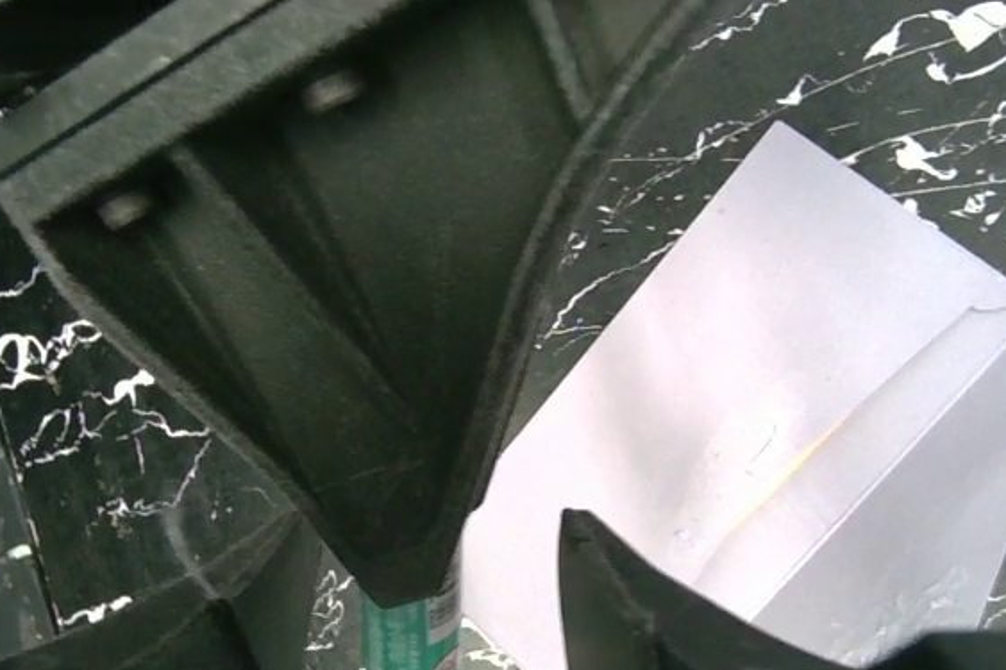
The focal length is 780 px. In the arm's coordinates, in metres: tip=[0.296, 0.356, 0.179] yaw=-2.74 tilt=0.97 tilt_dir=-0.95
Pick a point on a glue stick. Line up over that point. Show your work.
Glue stick: pixel (413, 649)
Where the gripper would land: (434, 524)
Error right in the image ≈ -0.001 m
Error up in the image ≈ -0.022 m
Image right, in the arm's axes = (cos(yaw), sin(yaw)) = (cos(-2.74), sin(-2.74)) = (-0.920, -0.391)
Image up, in the arm's axes = (-sin(yaw), cos(yaw)) = (0.391, -0.920)
Move = error right * image right + error up * image up = -0.001 * (-0.920, -0.391) + (-0.022) * (0.391, -0.920) = (-0.008, 0.021) m
New position = tip + move = (0.296, 0.356) + (-0.008, 0.021) = (0.288, 0.377) m
Length of the move = sqrt((-0.008)^2 + 0.021^2) = 0.022 m
Lined up before moving (within 0.02 m)? 0.022 >= 0.02, so no
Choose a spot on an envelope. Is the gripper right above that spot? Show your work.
Envelope: pixel (797, 420)
Where the gripper would land: (434, 524)
Error right in the image ≈ 0.083 m
Error up in the image ≈ 0.029 m
Image right, in the arm's axes = (cos(yaw), sin(yaw)) = (cos(-2.74), sin(-2.74)) = (-0.920, -0.391)
Image up, in the arm's axes = (-sin(yaw), cos(yaw)) = (0.391, -0.920)
Move = error right * image right + error up * image up = 0.083 * (-0.920, -0.391) + 0.029 * (0.391, -0.920) = (-0.065, -0.059) m
New position = tip + move = (0.296, 0.356) + (-0.065, -0.059) = (0.231, 0.297) m
Length of the move = sqrt((-0.065)^2 + (-0.059)^2) = 0.088 m
Lined up (within 0.02 m)? 0.088 >= 0.02, so no
